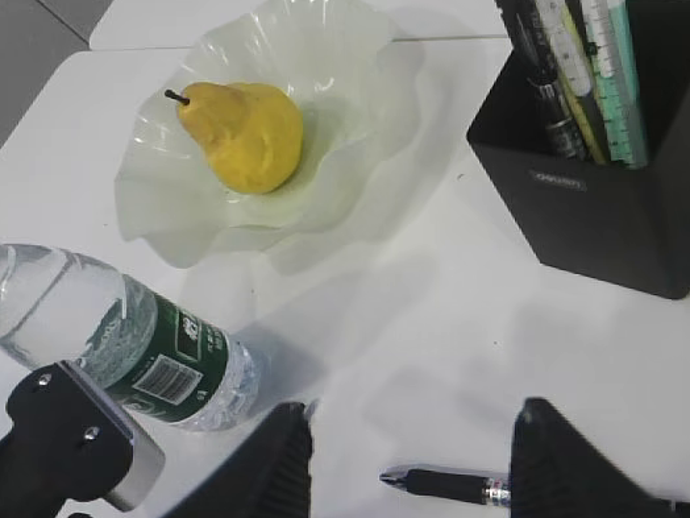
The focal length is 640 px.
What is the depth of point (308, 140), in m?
0.461
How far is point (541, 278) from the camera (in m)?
0.326
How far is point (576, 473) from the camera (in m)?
0.089
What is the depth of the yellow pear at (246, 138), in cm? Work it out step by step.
Physical span: about 7.1 cm
Opposite edges: (192, 138), (303, 138)
Span in pixels = 303 - 192 = 111 px
Depth = focal length * physical span / span in pixels = 640 * 7.1 / 111 = 40.9 cm
